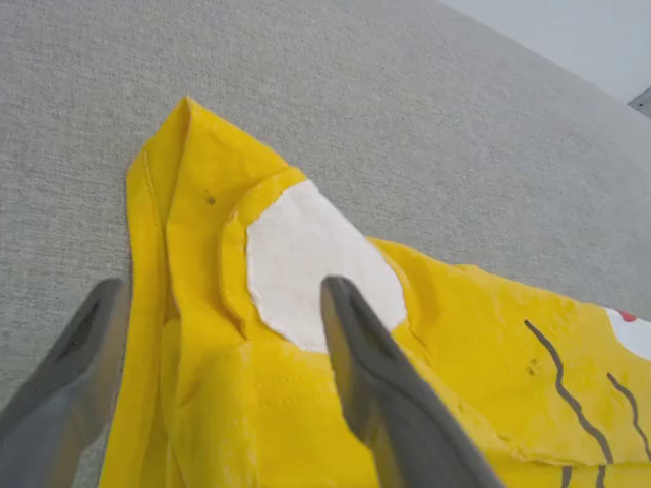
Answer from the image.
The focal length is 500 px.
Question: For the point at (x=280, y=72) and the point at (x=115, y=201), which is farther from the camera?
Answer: The point at (x=280, y=72)

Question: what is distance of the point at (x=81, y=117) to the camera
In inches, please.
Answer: 6.7 inches

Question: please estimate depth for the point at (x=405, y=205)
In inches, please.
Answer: 10.1 inches

